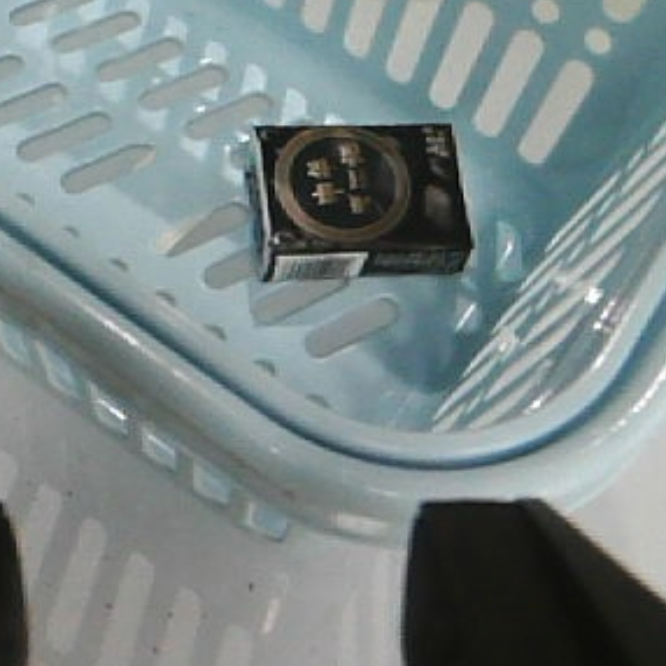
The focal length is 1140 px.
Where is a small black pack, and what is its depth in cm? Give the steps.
Pixel: (362, 201)
Opposite edges: (252, 204), (464, 201)
Size in pixels = √((464 − 252)² + (204 − 201)²) = 212 px
Real size ≈ 7.5 cm
Depth = focal length × real size / size in pixels = 1140 × 7.5 / 212 = 40.3 cm
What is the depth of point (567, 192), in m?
0.403
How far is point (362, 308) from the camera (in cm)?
41.1
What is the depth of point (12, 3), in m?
0.465
